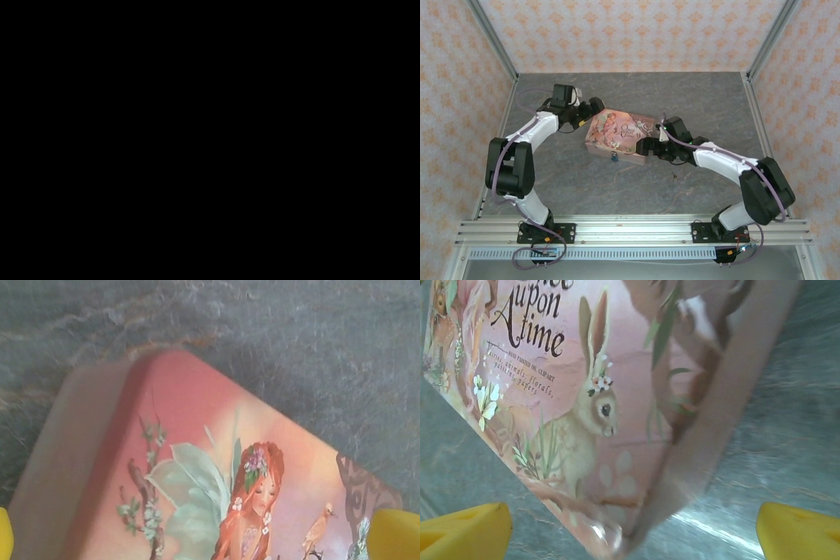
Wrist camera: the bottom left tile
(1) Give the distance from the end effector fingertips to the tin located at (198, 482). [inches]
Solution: 1.6 inches
